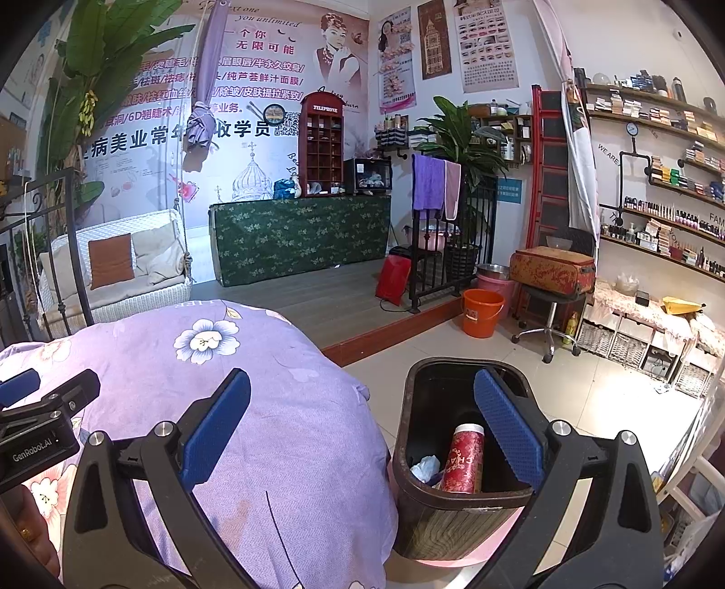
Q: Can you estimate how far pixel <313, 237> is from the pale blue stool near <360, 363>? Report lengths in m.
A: Pale blue stool not visible.
Q: i need the depth for the swivel stool
Report lengths in m.
A: 1.32 meters.
Q: I want to know how far the orange bucket is from the camera. Report lengths in m.
A: 1.66 meters.
Q: Estimate how far from the lens pixel <549, 312> is. Report lengths in m.
A: 1.68 meters.
Q: Looking at this photo, would you say pixel <144, 231> is nearer to the camera than the crumpled white tissue?
A: No.
Q: Give a pixel on the red can, and its distance along the optical axis in m.
A: <463, 460>, 0.42 meters
Q: the depth at pixel <254, 296>? Report lengths in m.
A: 2.10 meters.
